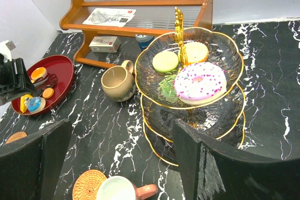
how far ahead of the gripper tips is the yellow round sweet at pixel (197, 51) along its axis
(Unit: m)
0.169 m more.
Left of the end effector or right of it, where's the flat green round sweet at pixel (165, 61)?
Right, I think.
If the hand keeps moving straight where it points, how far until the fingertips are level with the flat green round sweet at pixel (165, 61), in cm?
Still 16.9 cm.
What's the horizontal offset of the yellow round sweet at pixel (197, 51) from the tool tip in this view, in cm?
12.0 cm right to line up with the yellow round sweet at pixel (197, 51).
